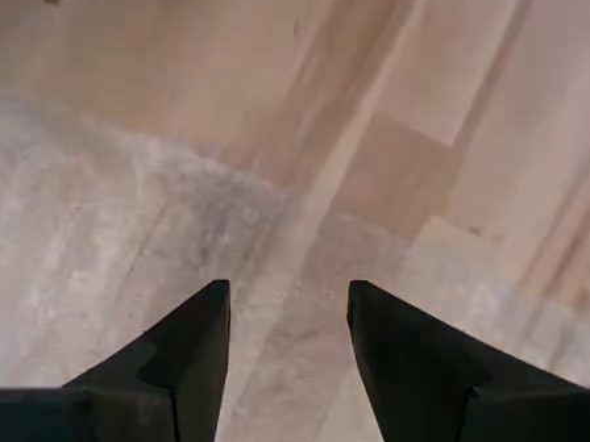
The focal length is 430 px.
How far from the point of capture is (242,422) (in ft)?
0.703

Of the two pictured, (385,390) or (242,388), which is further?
(242,388)

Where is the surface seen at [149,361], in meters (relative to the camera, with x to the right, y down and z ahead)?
(-0.022, 0.021, 0.062)

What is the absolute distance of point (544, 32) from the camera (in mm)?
236

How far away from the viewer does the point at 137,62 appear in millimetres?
221

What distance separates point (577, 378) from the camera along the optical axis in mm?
227

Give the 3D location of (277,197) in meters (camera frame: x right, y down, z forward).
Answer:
(-0.010, -0.012, 0.222)

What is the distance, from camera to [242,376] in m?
0.216

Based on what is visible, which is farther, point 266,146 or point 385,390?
point 266,146

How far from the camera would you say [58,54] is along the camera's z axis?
219 mm

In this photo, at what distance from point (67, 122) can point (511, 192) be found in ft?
0.773

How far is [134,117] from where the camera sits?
219 millimetres

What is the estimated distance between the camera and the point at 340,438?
0.712 ft

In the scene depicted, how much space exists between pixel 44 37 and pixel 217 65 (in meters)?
0.096

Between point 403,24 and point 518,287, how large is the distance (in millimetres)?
149

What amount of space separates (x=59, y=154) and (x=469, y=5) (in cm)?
23.1

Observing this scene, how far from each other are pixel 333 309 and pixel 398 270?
39mm

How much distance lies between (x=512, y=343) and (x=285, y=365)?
11.6 centimetres

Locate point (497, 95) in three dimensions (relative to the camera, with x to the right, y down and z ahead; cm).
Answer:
(10.5, -6.6, 23.2)

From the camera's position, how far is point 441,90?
231 millimetres
